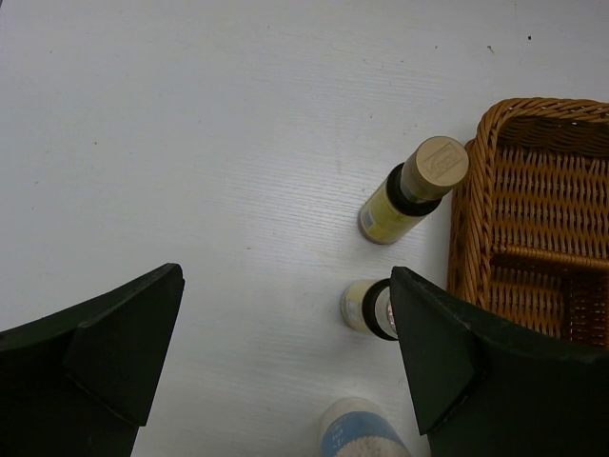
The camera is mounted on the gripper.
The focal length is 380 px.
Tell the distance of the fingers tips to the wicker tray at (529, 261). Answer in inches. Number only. 8.9
